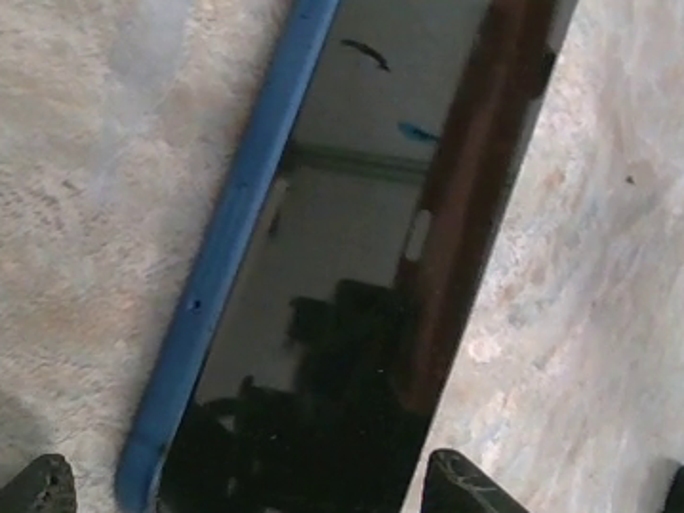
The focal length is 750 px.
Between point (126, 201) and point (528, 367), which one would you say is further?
point (528, 367)

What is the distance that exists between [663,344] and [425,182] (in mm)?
221

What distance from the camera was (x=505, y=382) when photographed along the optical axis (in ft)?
0.664

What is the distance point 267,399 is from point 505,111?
0.257 feet

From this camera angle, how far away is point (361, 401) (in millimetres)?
134

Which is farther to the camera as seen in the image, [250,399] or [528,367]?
[528,367]

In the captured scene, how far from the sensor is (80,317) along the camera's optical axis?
93mm

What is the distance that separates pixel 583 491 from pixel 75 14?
0.799ft

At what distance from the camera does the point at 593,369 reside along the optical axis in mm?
255

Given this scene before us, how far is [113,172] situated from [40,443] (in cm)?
3.6

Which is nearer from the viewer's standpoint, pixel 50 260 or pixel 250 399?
pixel 50 260

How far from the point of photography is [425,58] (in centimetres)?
12.7

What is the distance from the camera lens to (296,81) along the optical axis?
10.6 cm

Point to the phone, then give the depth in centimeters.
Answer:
[389, 197], 12.8 centimeters

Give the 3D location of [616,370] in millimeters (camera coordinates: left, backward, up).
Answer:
(-94, -276, -40)

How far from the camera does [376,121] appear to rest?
0.120 meters

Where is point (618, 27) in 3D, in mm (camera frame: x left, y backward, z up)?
(-77, -221, 65)

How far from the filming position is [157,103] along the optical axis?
9.6 cm
